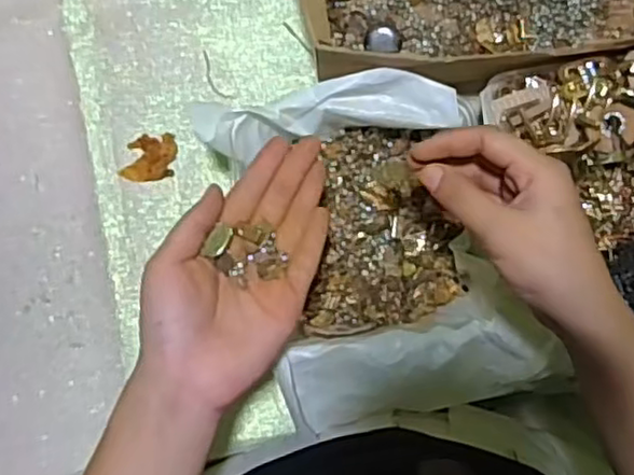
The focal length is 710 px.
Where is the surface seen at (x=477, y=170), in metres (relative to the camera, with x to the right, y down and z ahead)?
(0.089, -0.037, 0.382)

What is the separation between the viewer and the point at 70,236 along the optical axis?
0.533 m

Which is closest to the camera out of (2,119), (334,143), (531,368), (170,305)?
(170,305)

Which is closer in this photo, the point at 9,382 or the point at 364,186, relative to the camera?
the point at 364,186

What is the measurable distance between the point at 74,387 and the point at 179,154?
0.563 ft

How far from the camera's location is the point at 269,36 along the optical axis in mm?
530

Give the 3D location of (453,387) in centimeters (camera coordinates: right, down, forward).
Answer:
(9.0, 9.7, 46.2)

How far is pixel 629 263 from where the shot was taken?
46.4 cm

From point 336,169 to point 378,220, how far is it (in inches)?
1.76

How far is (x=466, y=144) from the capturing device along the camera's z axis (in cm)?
35.4

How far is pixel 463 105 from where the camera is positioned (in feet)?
1.481

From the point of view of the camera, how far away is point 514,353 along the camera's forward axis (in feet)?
1.460

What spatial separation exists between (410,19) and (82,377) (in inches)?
13.47

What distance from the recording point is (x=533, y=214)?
1.081ft

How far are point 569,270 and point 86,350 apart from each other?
343mm

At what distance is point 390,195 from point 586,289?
174 millimetres

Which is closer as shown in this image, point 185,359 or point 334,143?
point 185,359

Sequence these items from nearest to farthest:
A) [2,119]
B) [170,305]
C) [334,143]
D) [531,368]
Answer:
[170,305] → [531,368] → [334,143] → [2,119]

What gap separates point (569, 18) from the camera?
0.517 meters

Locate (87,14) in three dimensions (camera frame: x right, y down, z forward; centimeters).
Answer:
(-16.4, -16.4, 53.9)

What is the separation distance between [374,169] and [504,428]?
194 mm

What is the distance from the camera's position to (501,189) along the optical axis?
1.239 feet

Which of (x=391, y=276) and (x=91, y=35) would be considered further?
(x=91, y=35)
